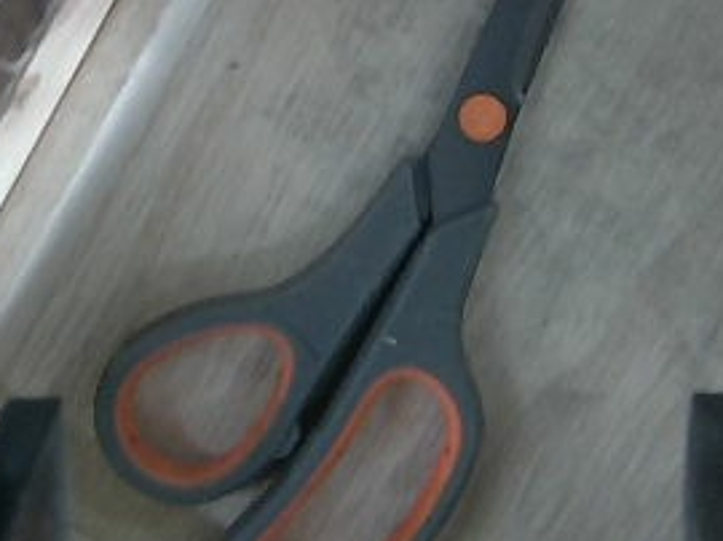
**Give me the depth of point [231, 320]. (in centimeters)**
26.5 cm

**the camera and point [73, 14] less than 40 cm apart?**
Yes

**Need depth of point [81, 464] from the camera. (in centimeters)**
27.7 cm

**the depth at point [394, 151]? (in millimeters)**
262 mm

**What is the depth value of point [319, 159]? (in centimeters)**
26.3 cm

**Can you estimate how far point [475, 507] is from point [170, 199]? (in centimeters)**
9.2 cm

